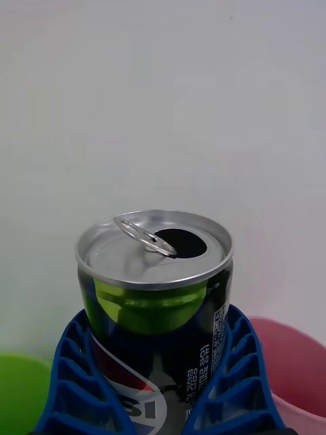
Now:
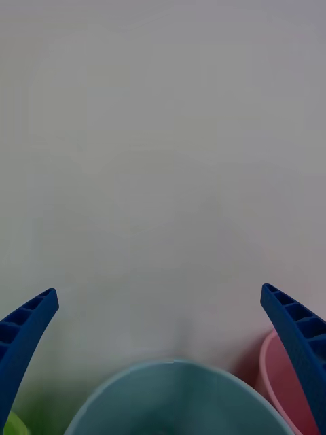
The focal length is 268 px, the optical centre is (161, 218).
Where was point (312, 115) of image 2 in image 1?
[267, 169]
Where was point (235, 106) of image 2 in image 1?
[222, 157]
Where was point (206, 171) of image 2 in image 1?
[201, 197]
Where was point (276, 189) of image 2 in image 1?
[243, 215]
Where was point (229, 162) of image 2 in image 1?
[216, 193]
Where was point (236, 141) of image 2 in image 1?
[221, 180]
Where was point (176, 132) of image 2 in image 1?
[185, 170]
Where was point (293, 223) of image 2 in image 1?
[252, 239]
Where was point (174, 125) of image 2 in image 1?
[185, 165]
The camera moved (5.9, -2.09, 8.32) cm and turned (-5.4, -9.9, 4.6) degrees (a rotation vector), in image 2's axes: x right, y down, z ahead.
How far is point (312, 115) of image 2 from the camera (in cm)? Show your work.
Same point in image 1: (267, 169)
Lens distortion: small
With the camera's turn undone = (267, 169) rotated by (5.4, 9.9, -4.6) degrees = (323, 125)
Disparity in x = 323 - 312 = 11 px
Pixels from centre = 323 - 161 = 162 px
Depth = (focal length * move right - pixels from centre * move ahead) / disparity = (268 * 5.9 - 162 * 8.32) / 11 = (1581.2 - 1347.84) / 11 = 233.36 / 11 = 21.2 cm
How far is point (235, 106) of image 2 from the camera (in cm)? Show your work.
Same point in image 1: (222, 157)
Lens distortion: small
With the camera's turn undone = (222, 157) rotated by (5.4, 9.9, -4.6) degrees = (269, 118)
Disparity in x = 269 - 235 = 34 px
Pixels from centre = 269 - 161 = 108 px
Depth = (focal length * move right - pixels from centre * move ahead) / disparity = (268 * 5.9 - 108 * 8.32) / 34 = (1581.2 - 898.56) / 34 = 682.64 / 34 = 20.1 cm
